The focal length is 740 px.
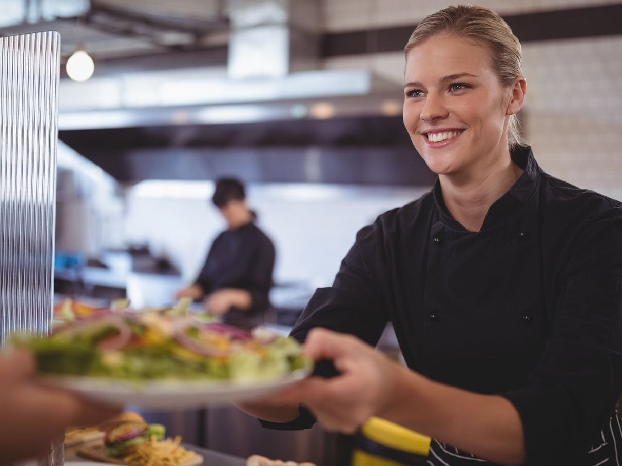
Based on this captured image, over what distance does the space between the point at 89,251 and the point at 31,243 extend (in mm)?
6176

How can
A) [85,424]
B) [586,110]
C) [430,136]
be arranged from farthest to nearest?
[586,110] > [430,136] > [85,424]

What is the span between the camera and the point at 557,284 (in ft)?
4.72

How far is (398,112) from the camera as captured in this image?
4.54 m

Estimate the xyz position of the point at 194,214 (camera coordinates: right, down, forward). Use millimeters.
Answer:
(-1022, -167, 6463)

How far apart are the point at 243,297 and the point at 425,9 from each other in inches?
99.7

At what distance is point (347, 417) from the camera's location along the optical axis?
1001mm

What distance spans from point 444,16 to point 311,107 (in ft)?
10.9

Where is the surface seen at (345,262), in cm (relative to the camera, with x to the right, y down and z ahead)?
(8, 7, 169)

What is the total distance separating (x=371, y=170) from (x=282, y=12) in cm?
129

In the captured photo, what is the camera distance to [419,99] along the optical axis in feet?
4.94

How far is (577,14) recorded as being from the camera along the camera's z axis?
15.6ft

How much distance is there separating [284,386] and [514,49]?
0.95 m

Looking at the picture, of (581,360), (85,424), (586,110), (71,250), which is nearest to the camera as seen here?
(85,424)

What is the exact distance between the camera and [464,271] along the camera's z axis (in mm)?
1550

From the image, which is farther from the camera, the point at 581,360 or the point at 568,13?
the point at 568,13

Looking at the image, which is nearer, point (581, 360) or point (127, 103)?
point (581, 360)

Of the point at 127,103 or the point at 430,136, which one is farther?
the point at 127,103

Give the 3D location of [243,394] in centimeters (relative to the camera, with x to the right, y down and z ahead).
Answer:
(-8, 19, 87)

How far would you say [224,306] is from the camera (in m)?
4.33

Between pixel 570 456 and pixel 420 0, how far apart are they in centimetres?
462

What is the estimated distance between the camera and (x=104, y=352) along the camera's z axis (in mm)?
894

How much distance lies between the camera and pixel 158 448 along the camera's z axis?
1.82m
